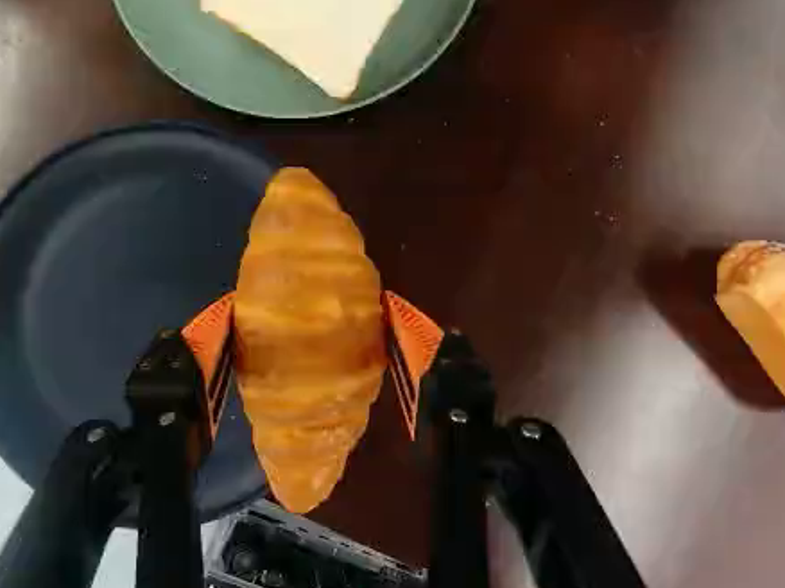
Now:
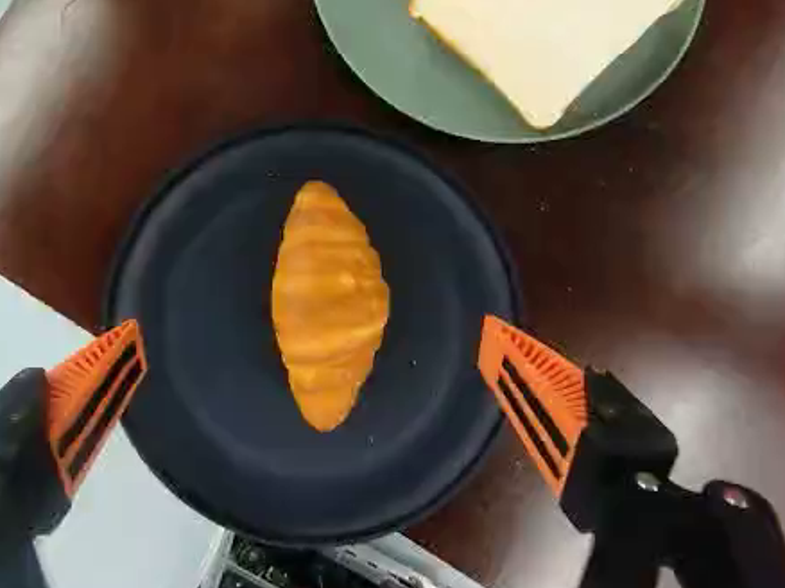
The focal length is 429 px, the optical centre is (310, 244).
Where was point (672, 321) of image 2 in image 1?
[505, 264]
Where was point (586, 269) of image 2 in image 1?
[416, 226]
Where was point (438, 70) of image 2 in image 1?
[246, 59]
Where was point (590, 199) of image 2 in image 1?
[410, 159]
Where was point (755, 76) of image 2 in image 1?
[556, 16]
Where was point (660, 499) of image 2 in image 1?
on the gripper
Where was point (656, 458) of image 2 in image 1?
on the gripper
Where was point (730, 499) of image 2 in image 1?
on the gripper
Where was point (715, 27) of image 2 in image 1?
out of view
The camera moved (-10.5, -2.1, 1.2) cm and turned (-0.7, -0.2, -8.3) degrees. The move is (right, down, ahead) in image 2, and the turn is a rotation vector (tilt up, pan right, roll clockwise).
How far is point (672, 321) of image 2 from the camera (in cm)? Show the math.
In image 1: (505, 264)
Lens distortion: small
Without the rotation = (505, 264) rotated by (0.7, 0.2, 8.3) degrees = (502, 287)
Parallax in x = 502 - 672 = -170 px
Pixels from centre = 502 - 310 = 192 px
Depth = (focal length · move right - pixels from centre · move ahead) / parallax = (429 · (-10.5) - 192 · 1.2) / (-170) = (-4504.5 - 230.4) / (-170) = -4734.9 / (-170) = 27.9 cm
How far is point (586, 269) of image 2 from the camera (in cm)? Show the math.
In image 1: (416, 226)
Lens distortion: small
Without the rotation = (416, 226) rotated by (0.7, 0.2, 8.3) degrees = (419, 236)
Parallax in x = 419 - 586 = -167 px
Pixels from centre = 419 - 310 = 109 px
Depth = (focal length · move right - pixels from centre · move ahead) / parallax = (429 · (-10.5) - 109 · 1.2) / (-167) = (-4504.5 - 130.8) / (-167) = -4635.3 / (-167) = 27.8 cm
